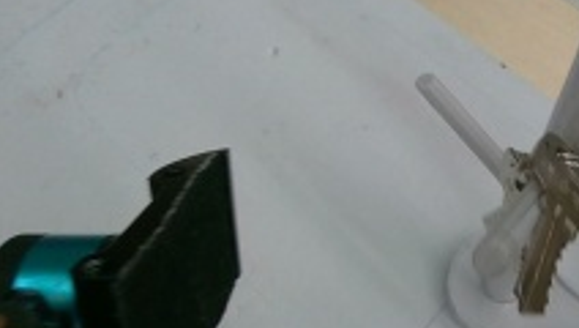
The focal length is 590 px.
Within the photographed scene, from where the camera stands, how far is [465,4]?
385mm

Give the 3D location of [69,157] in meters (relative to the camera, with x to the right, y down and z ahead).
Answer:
(-0.134, -0.004, 0.392)

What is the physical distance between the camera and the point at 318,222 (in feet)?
1.11

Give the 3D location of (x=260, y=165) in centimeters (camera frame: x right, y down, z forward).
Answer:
(-1.6, 0.1, 36.2)

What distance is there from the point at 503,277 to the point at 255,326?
0.13 meters

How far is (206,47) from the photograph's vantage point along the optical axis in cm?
40.6

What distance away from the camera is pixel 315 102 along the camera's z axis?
0.37 metres

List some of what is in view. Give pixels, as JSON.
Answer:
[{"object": "brass key", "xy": [553, 220]}]

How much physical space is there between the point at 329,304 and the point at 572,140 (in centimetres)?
21.3

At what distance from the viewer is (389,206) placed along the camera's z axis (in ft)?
1.10

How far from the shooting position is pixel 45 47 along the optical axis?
43.2 centimetres

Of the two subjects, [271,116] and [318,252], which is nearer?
[318,252]

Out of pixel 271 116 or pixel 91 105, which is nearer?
pixel 271 116

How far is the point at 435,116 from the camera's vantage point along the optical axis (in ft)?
1.15

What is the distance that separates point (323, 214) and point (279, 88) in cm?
9.0

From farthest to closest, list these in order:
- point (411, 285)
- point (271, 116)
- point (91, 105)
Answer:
point (91, 105) > point (271, 116) > point (411, 285)

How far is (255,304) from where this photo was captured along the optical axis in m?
0.33
